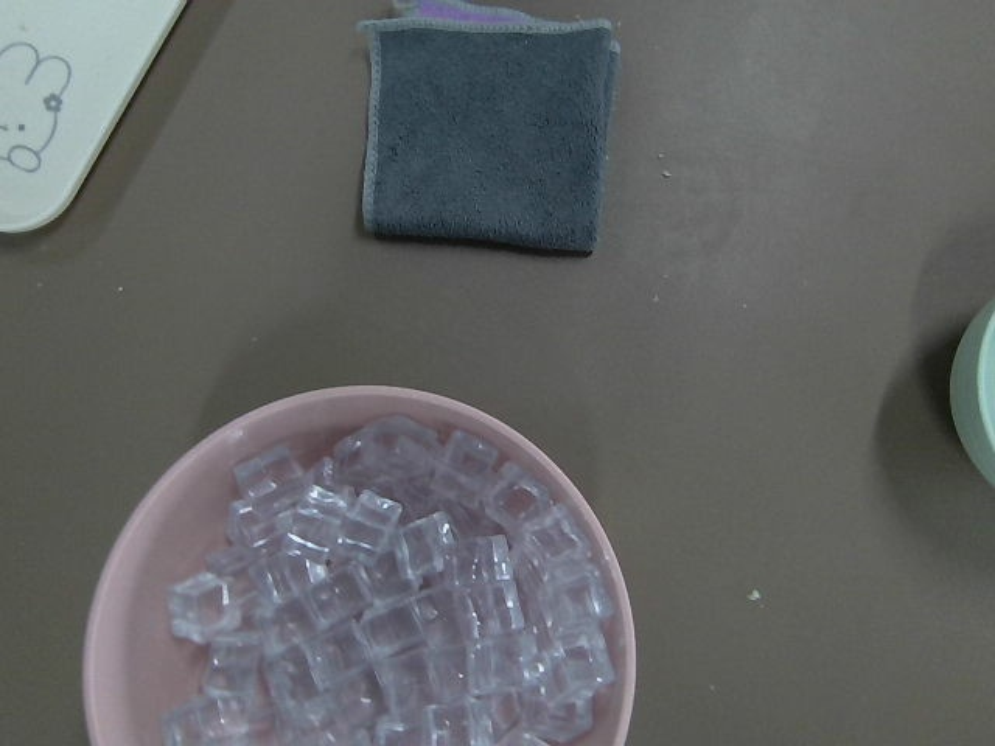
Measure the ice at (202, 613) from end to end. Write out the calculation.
True size ≈ 2.6 cm
Endpoints: (186, 580), (213, 635)
Size in the image = sqrt((213 - 186)^2 + (635 - 580)^2) = 61 px
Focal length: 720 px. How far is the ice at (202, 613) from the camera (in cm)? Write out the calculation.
Depth = focal length * true size / size in the image = 720 * 2.6 / 61 = 30.7 cm
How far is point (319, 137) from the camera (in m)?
0.384
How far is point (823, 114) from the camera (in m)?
0.389
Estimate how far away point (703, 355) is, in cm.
37.4
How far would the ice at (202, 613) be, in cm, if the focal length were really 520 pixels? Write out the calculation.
Depth = focal length * true size / size in the image = 520 * 2.6 / 61 = 22.2 cm
